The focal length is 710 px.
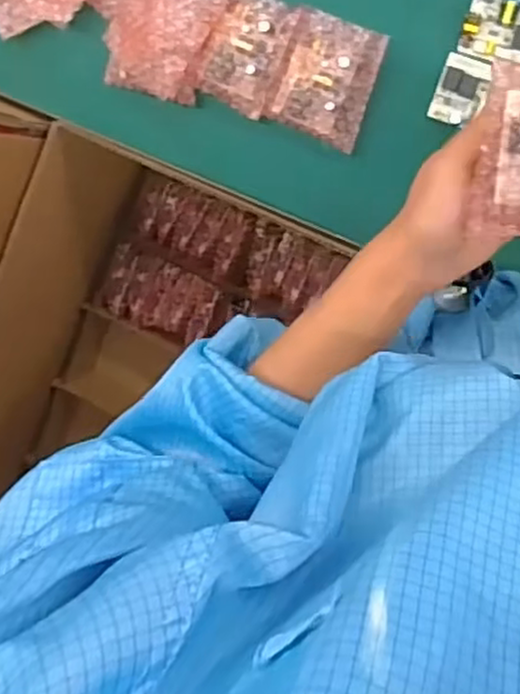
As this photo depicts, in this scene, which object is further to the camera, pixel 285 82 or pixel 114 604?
pixel 285 82

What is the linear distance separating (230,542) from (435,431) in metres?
0.117

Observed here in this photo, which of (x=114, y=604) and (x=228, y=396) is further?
(x=228, y=396)

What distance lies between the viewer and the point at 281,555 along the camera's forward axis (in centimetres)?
29.5

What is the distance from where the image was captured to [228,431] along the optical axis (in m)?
0.419

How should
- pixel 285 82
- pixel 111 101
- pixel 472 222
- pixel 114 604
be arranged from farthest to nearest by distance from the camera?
pixel 111 101 → pixel 285 82 → pixel 472 222 → pixel 114 604

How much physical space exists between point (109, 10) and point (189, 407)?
464mm

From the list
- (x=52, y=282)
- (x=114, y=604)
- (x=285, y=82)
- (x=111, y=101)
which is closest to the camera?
(x=114, y=604)

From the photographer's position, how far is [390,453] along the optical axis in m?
0.349

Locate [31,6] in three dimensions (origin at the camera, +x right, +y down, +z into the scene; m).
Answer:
(-0.231, -0.346, 0.704)

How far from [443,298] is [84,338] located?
657 millimetres

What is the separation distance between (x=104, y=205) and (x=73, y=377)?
0.278m

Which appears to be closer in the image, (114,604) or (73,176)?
(114,604)

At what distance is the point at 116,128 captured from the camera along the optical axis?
0.794 meters

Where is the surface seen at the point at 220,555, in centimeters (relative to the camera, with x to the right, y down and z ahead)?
(-1.2, 7.2, 28.1)

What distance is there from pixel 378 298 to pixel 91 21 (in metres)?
0.482

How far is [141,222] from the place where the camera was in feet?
3.196

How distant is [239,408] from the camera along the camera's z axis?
0.416 metres

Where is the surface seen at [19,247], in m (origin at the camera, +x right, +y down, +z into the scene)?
(-0.260, -0.116, 0.816)

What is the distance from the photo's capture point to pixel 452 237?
0.399 metres

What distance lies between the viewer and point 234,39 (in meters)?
0.635

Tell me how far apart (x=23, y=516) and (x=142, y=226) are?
1.979 feet

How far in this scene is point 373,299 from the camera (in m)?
0.423
